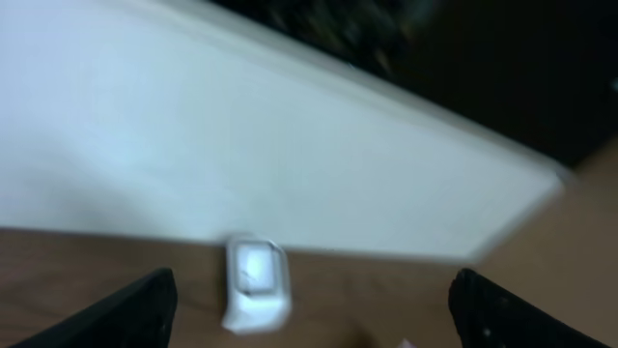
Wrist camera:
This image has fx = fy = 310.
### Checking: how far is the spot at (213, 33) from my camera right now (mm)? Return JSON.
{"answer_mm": 336}

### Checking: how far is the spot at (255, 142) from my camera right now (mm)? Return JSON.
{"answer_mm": 443}

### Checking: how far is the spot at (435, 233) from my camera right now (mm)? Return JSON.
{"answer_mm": 759}

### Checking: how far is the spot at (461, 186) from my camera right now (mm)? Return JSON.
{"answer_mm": 647}

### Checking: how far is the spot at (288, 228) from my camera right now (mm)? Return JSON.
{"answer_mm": 593}

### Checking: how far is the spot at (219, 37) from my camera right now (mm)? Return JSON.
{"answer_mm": 340}

